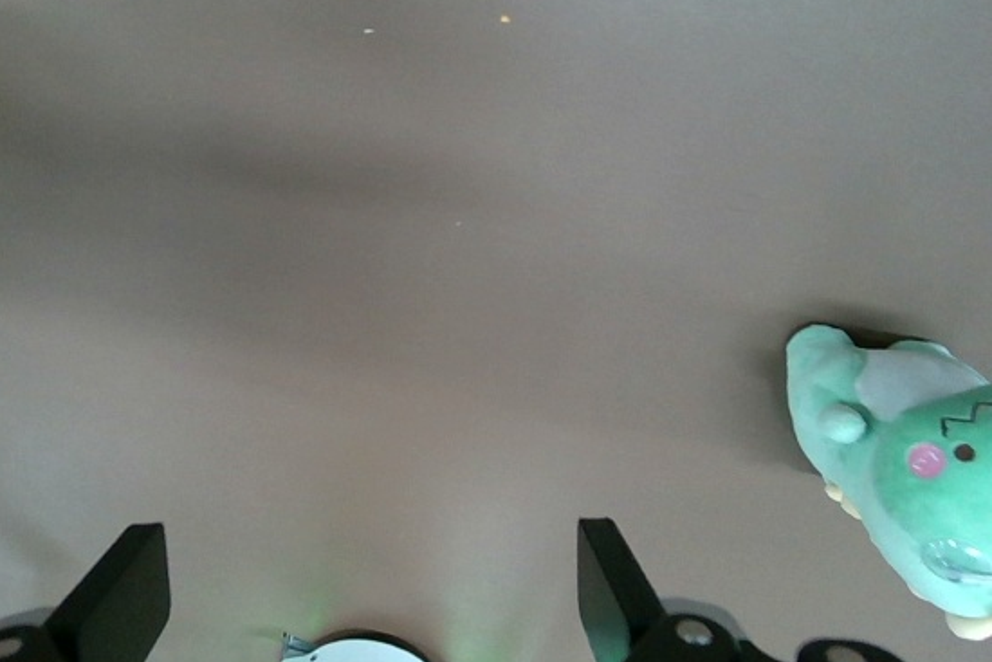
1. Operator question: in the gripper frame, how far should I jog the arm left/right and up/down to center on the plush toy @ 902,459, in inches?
right by 10 inches and down by 2 inches
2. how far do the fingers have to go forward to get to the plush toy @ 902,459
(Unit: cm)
18 centimetres
